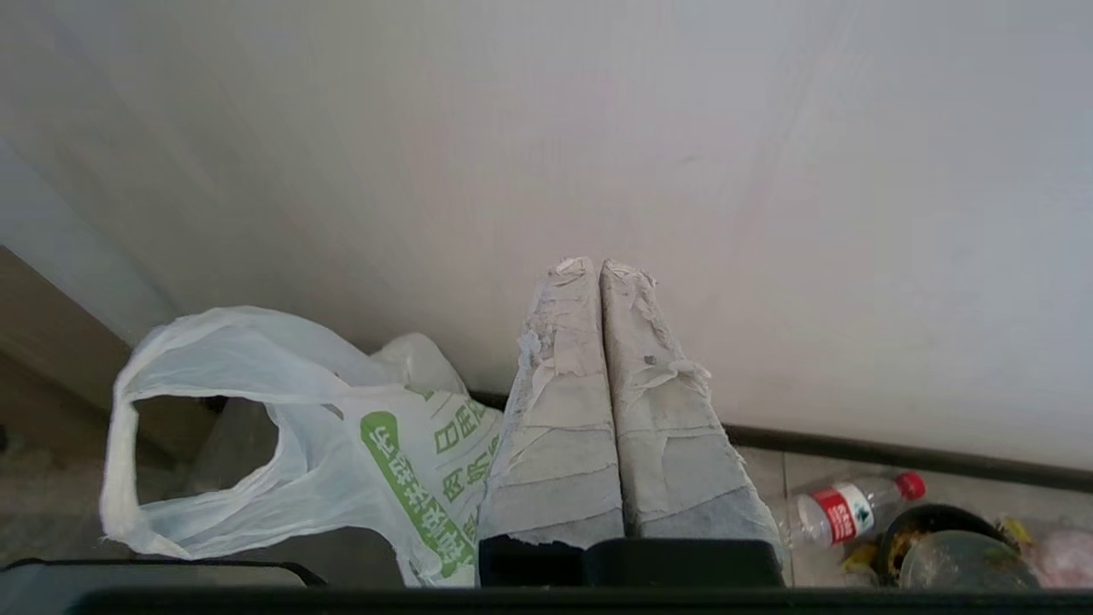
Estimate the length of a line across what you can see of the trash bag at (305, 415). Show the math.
True span ≈ 16.3 cm
Endpoints: (290, 536), (317, 325)
Apparent span = √((317 − 290)² + (536 − 325)²) = 213 px
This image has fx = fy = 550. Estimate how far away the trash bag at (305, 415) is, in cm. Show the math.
Depth = focal length × true span ÷ apparent span = 550 × 16.3 ÷ 213 = 42.1 cm
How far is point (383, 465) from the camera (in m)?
0.424
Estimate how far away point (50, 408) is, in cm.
61.3
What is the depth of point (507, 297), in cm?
58.5
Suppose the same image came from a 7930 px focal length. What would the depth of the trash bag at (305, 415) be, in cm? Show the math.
Depth = focal length × true span ÷ apparent span = 7930 × 16.3 ÷ 213 = 606.8 cm
